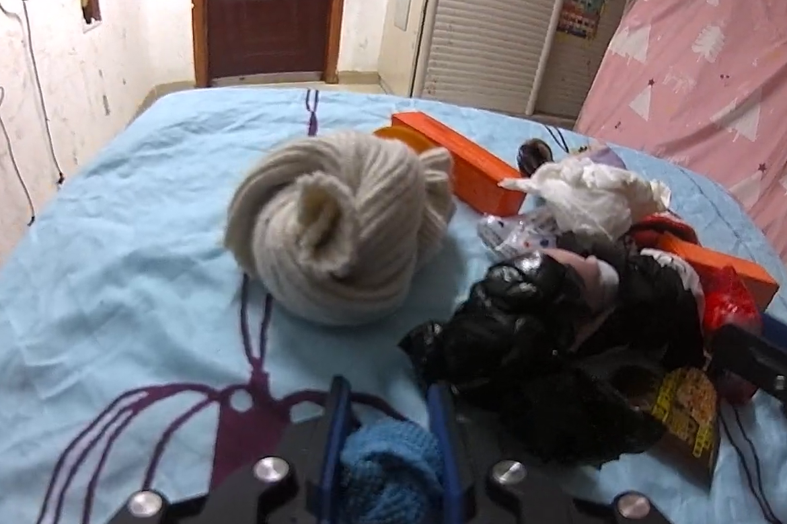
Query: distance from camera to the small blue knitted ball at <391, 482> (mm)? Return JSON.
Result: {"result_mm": 89}
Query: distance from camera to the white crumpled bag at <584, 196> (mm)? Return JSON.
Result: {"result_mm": 154}
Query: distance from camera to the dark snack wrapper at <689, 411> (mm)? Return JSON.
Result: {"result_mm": 125}
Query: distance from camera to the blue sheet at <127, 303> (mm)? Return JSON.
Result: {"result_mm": 139}
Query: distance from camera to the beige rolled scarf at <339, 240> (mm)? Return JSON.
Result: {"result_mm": 126}
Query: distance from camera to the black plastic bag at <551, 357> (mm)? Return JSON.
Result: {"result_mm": 101}
